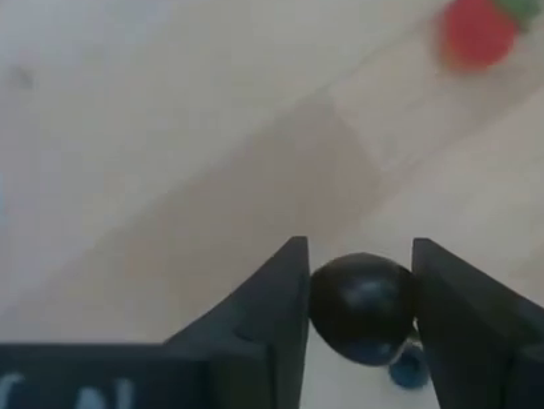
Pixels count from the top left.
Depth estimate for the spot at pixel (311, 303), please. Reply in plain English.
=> Looking through the camera, the spot at pixel (311, 303) is about 103 mm away.
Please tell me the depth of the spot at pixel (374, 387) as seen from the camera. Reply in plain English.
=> Seen from the camera, the spot at pixel (374, 387) lies at a depth of 154 mm.
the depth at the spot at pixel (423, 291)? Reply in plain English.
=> The spot at pixel (423, 291) sits 88 mm from the camera.
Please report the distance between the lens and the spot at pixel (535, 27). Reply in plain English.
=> The estimated depth of the spot at pixel (535, 27) from the camera is 153 mm.
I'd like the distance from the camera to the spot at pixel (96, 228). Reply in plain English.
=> The camera sees the spot at pixel (96, 228) at a depth of 164 mm.
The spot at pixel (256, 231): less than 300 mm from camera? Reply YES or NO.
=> YES
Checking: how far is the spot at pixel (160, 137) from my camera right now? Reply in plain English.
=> The estimated depth of the spot at pixel (160, 137) from the camera is 163 mm.
